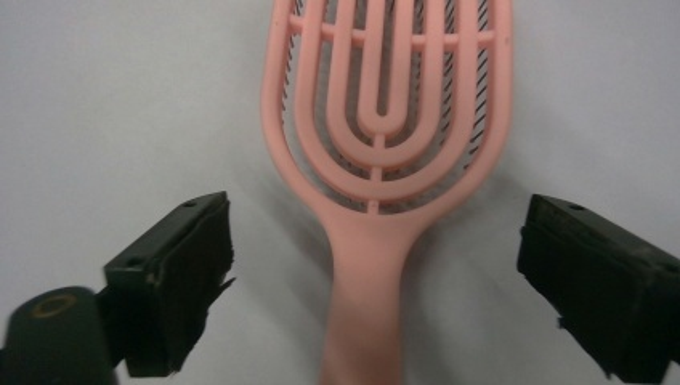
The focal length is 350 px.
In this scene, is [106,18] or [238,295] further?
[106,18]

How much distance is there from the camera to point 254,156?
136 mm

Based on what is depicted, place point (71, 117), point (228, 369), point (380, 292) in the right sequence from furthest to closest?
point (71, 117) → point (228, 369) → point (380, 292)

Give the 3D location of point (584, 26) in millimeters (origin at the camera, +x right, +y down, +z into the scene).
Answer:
(100, -67, 141)

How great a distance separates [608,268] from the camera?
0.07 meters

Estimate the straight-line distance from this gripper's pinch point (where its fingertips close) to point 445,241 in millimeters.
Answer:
35

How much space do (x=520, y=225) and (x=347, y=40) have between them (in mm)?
89

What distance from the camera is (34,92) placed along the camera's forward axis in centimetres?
14.5

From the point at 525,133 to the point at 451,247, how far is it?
0.173 ft

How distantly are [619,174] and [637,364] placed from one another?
0.301 feet

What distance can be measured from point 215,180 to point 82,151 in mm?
57

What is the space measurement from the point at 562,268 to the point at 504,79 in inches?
2.16

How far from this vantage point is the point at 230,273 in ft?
0.42

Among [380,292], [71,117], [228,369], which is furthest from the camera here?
[71,117]

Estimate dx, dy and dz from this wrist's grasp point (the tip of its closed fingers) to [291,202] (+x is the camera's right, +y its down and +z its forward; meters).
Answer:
(-0.027, -0.002, 0.020)

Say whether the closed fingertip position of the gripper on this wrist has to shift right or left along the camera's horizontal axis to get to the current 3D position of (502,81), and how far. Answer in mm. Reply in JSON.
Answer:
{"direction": "right", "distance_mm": 38}

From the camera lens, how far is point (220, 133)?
138 millimetres

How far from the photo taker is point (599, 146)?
0.429 ft

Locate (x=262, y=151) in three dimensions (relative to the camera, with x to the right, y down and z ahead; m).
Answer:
(-0.030, -0.016, 0.136)

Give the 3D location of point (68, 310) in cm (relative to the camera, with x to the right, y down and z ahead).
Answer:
(-4.5, 1.9, 5.7)

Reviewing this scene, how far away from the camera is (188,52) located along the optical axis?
0.15 meters

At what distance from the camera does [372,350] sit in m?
0.09

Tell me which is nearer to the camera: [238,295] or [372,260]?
[372,260]

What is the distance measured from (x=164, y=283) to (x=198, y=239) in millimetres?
14

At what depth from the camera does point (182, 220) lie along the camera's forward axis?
0.07 meters

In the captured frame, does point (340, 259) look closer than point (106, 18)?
Yes

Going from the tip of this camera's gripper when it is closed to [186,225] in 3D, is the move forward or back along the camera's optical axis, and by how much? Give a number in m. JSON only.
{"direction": "back", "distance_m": 0.040}
